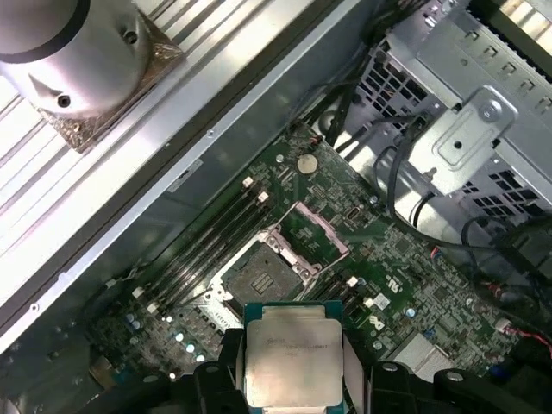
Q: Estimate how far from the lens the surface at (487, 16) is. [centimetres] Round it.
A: 26 centimetres.
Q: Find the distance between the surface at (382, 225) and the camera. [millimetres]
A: 336 millimetres.
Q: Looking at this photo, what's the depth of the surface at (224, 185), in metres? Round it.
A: 0.34 metres.
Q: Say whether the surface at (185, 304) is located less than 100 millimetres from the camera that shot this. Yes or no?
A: No.
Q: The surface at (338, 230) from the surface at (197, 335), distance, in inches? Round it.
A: 7 inches.
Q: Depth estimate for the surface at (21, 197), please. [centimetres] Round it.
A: 37 centimetres.
